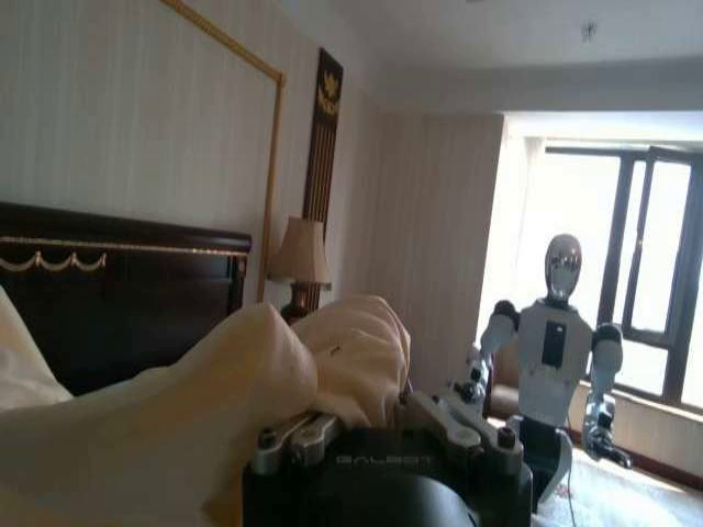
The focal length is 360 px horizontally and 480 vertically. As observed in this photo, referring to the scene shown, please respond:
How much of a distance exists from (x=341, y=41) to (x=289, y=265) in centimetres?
148.4

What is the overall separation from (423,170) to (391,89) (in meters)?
0.670

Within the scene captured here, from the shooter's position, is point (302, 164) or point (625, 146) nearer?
point (302, 164)

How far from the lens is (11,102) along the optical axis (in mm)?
1205

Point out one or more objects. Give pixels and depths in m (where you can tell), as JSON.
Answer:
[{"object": "dark headboard", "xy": [121, 287], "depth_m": 1.558}, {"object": "fabric", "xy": [275, 372]}]

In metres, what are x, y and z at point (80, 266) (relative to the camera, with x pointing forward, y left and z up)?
(1.407, 1.097, 0.014)

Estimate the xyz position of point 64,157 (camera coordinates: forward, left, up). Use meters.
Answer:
(1.349, 1.115, 0.325)

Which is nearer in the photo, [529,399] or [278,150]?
[529,399]

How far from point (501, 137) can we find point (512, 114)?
0.168 meters

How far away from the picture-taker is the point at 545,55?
8.759 feet

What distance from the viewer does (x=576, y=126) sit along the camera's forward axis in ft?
10.327

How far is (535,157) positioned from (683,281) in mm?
1650

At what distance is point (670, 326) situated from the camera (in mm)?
3511

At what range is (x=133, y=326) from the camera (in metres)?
1.632

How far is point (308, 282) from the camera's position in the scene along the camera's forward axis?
2.237 metres

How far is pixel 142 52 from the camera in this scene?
1.550m

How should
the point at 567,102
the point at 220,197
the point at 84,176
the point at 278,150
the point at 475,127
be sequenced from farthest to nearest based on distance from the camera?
the point at 475,127 → the point at 567,102 → the point at 278,150 → the point at 220,197 → the point at 84,176

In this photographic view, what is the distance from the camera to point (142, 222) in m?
1.596
